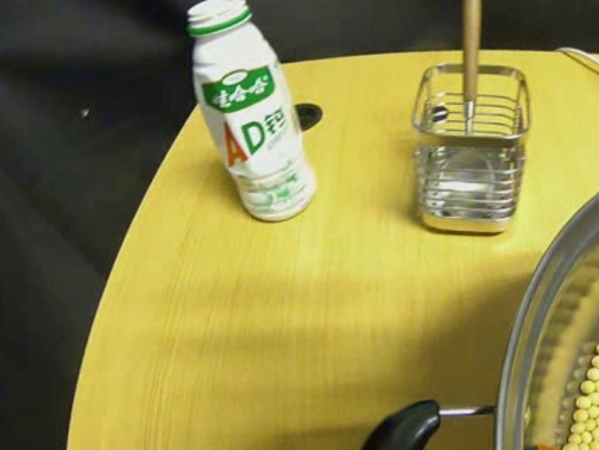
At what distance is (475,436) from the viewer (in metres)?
0.199

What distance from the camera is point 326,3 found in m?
0.558

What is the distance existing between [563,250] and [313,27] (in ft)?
1.851

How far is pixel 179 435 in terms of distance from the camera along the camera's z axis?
247mm

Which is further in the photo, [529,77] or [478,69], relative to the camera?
[529,77]

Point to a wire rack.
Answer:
(468, 147)

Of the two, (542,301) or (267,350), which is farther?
(267,350)

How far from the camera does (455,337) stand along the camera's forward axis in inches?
9.95

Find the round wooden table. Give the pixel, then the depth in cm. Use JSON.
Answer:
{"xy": [259, 333], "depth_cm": 29.0}

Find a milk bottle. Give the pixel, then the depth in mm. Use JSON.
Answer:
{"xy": [250, 111], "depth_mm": 284}

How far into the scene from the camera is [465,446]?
19.7 cm

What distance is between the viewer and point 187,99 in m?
0.661

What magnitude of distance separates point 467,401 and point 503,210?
0.479 ft

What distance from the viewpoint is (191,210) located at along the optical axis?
398mm

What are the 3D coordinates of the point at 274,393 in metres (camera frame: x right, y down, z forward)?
(-0.021, 0.111, 0.256)

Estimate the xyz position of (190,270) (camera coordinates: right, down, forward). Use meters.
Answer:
(-0.087, 0.037, 0.345)

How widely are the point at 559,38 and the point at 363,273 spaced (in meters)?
0.544

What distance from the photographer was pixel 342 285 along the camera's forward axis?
0.991ft

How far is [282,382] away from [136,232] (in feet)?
0.712

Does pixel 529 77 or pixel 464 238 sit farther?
pixel 529 77
